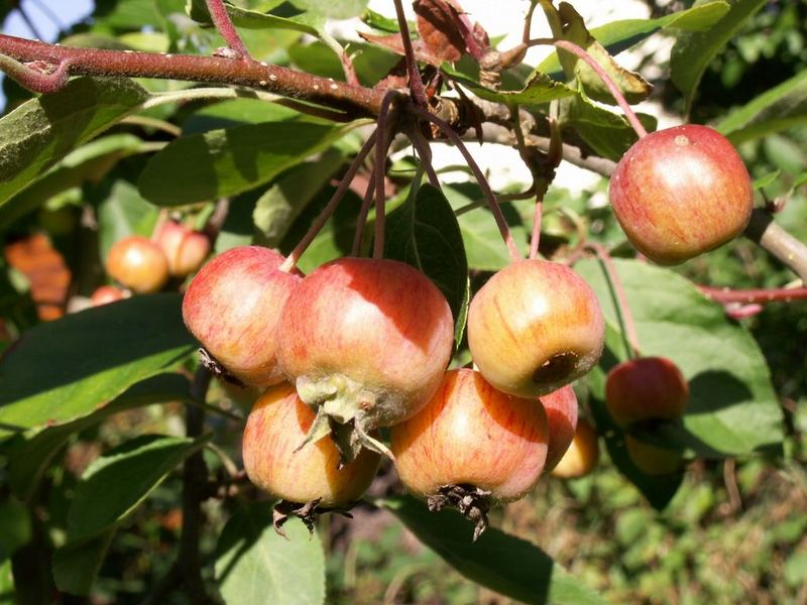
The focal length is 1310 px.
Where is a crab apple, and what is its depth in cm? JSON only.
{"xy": [364, 345], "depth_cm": 23.8}
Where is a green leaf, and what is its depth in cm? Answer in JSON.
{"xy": [230, 160], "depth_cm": 33.4}
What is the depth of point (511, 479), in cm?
25.5
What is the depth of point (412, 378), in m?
0.240
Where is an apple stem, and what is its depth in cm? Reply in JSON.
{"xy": [382, 169], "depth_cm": 26.6}
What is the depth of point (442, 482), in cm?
25.4
